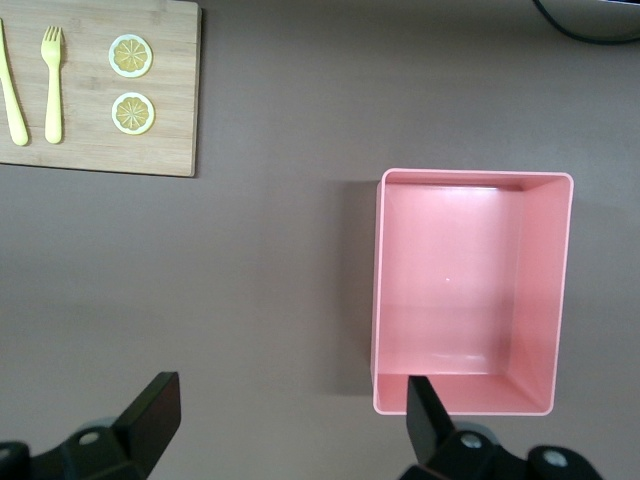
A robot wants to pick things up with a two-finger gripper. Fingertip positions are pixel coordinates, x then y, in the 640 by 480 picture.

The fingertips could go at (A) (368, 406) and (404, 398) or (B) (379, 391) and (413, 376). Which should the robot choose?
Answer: A

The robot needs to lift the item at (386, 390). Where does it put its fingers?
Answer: [[361, 358], [383, 350]]

